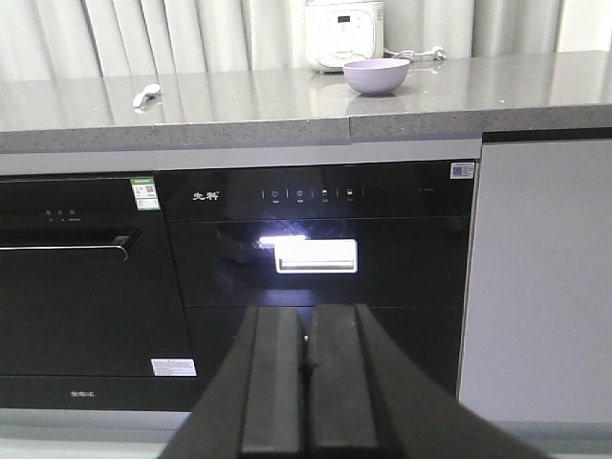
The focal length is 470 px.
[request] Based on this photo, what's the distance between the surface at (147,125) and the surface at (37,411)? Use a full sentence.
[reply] Measured point to point, the surface at (147,125) and the surface at (37,411) are 0.84m apart.
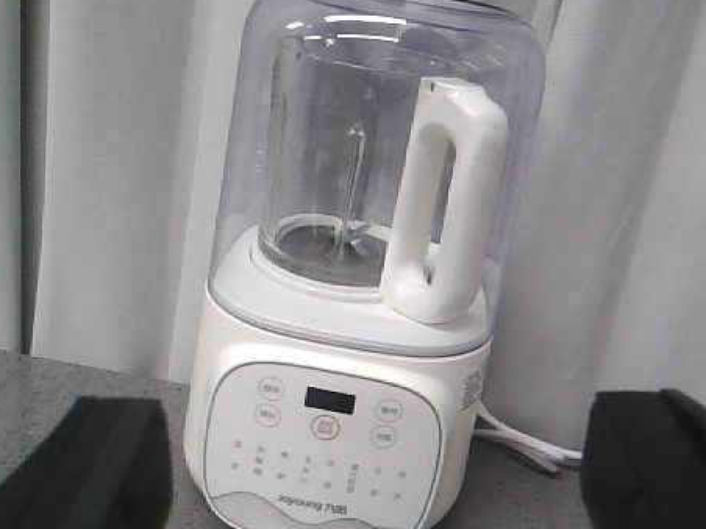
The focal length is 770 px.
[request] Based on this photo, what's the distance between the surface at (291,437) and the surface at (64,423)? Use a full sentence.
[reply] Measured point to point, the surface at (291,437) and the surface at (64,423) are 0.39m apart.
